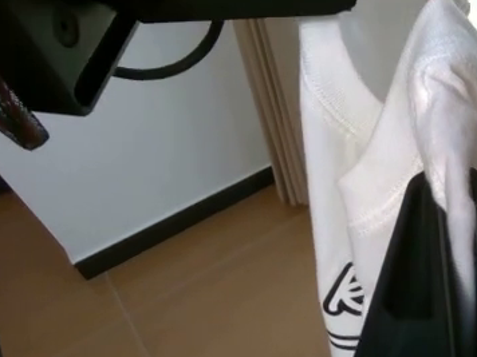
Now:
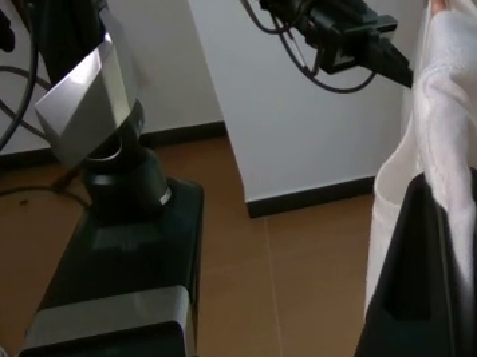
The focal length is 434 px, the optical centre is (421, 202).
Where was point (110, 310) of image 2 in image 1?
out of view
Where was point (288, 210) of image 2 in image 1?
[129, 255]
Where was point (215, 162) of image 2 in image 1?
[9, 227]
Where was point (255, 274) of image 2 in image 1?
[117, 342]
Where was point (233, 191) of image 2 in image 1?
[52, 256]
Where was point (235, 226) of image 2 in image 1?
[69, 294]
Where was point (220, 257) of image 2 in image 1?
[62, 340]
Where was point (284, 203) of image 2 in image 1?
[121, 249]
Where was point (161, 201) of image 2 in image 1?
out of view
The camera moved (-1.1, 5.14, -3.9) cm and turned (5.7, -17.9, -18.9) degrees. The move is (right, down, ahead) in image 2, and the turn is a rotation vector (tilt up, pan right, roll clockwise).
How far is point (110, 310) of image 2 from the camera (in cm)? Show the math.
In image 1: out of view, so can't triangulate
Estimated depth ≈ 43.6 cm
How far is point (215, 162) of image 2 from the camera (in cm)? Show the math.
In image 1: (9, 227)
Lens distortion: too large to triangulate
Estimated depth ≈ 209.7 cm
